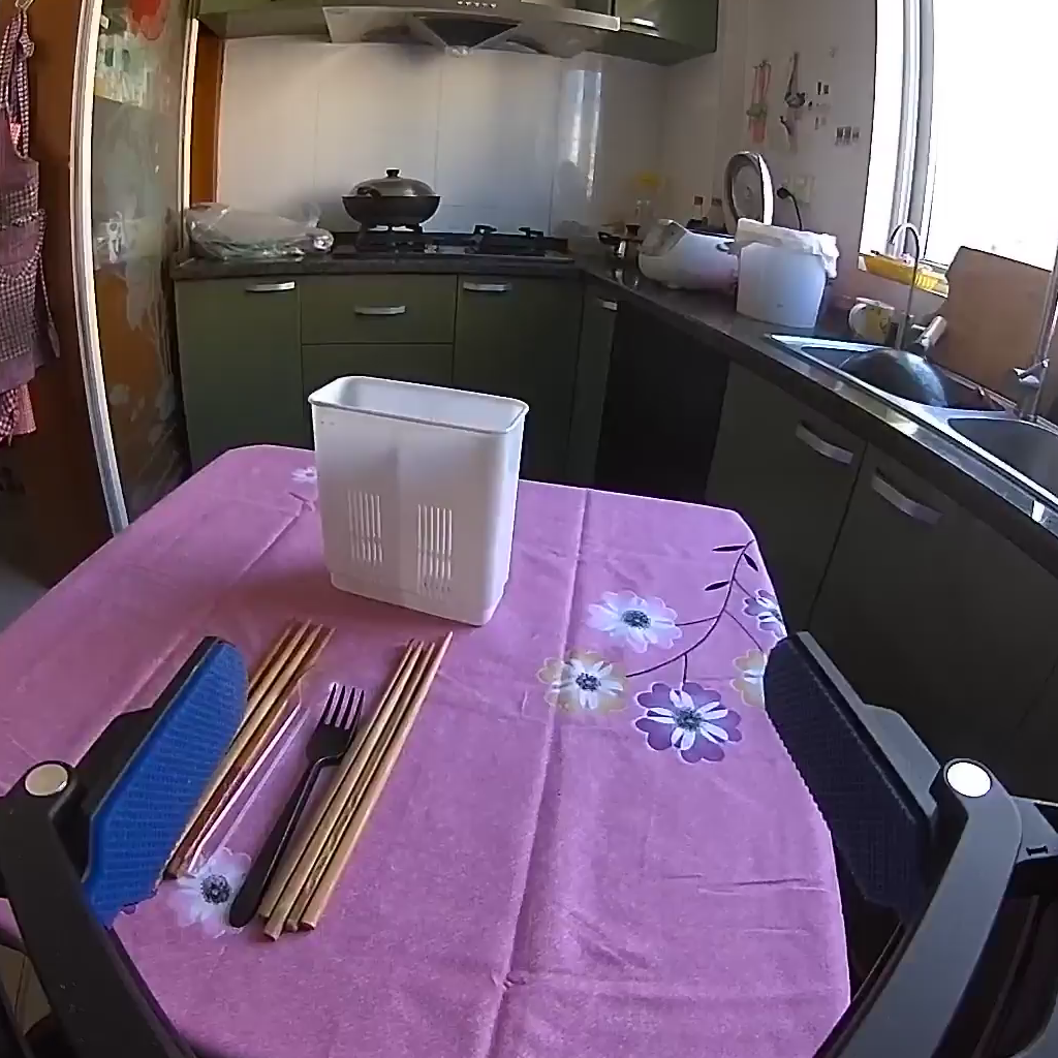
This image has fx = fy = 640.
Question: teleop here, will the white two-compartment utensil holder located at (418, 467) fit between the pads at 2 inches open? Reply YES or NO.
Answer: NO

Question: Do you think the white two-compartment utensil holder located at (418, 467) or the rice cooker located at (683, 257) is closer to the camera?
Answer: The white two-compartment utensil holder is closest.

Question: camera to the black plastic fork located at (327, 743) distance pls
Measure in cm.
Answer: The camera is 34.2 centimeters from the black plastic fork located at (327, 743).

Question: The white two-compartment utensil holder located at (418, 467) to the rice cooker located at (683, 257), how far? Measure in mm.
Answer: My estimate is 1336 millimeters.

